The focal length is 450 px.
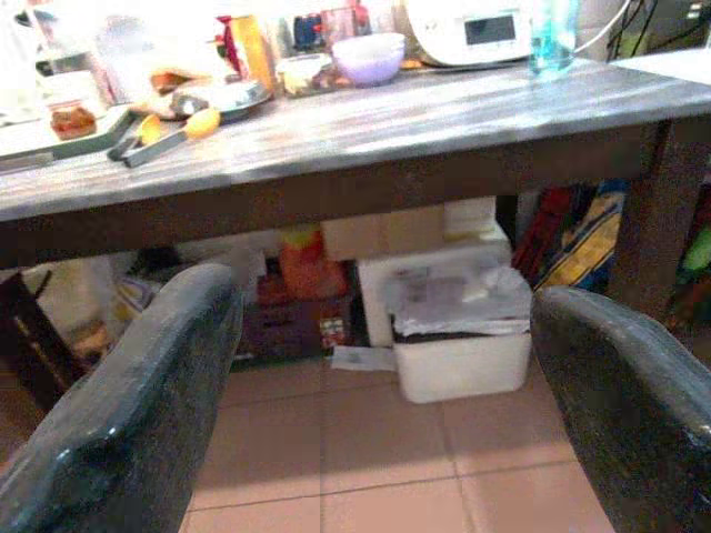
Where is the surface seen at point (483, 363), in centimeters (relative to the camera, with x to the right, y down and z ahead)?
(27.4, 21.7, 99.9)

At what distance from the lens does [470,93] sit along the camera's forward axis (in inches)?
26.85

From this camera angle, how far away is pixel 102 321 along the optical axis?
1.26 metres

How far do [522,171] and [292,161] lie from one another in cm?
27.9

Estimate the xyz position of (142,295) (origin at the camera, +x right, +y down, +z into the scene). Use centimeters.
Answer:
(-49.3, 6.9, 102.7)

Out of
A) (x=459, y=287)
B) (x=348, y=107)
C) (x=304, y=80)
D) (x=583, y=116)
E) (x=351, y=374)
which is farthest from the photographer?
(x=351, y=374)

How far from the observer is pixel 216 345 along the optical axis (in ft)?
0.27

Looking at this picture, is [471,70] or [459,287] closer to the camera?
[471,70]

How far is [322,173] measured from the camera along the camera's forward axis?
53.8cm

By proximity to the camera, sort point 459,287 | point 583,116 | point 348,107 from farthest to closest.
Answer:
point 459,287, point 348,107, point 583,116

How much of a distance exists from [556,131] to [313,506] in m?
0.81

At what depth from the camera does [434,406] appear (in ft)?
3.49

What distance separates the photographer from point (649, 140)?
1.812 ft

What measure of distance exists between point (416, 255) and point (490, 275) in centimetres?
18.5

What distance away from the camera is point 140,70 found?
3.401 feet

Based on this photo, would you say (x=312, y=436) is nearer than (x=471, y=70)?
No

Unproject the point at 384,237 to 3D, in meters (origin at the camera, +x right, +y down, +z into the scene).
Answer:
(0.061, -0.068, 1.088)

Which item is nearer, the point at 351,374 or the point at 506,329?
the point at 506,329

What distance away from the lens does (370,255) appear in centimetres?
111.3

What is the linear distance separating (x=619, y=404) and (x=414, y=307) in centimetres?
90.5

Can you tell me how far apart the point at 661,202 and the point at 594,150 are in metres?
0.13

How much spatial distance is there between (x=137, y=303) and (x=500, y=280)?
81.5cm

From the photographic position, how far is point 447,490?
35.31 inches
